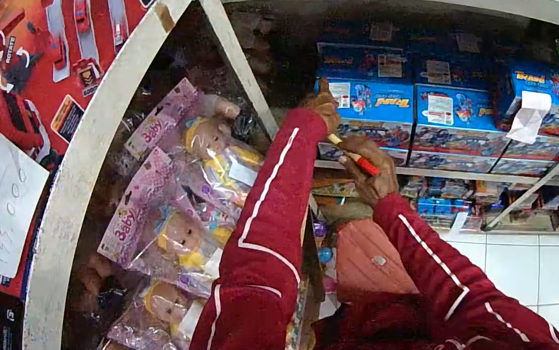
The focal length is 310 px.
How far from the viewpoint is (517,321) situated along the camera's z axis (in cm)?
24.3

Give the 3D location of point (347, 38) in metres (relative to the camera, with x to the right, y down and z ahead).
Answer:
(0.150, -0.316, 0.661)

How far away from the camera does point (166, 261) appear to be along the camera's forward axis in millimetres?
587

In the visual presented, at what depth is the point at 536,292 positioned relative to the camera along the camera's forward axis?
41.40 inches

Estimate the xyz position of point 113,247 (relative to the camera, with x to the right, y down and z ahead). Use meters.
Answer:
(-0.310, 0.133, 0.503)

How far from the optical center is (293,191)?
383mm

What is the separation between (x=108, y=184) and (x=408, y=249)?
2.066 feet

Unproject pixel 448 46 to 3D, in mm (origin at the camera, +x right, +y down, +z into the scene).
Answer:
(370, -289, 578)

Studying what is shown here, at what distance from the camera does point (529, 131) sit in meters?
0.43

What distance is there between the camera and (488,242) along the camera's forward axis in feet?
3.84

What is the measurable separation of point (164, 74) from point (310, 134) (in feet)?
1.79

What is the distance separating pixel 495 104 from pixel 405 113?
0.19 metres

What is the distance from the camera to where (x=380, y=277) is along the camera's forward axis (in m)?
0.82

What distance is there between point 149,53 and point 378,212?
1.319ft

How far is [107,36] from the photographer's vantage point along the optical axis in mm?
206

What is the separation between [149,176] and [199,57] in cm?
39.9

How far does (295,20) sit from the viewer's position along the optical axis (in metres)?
0.75
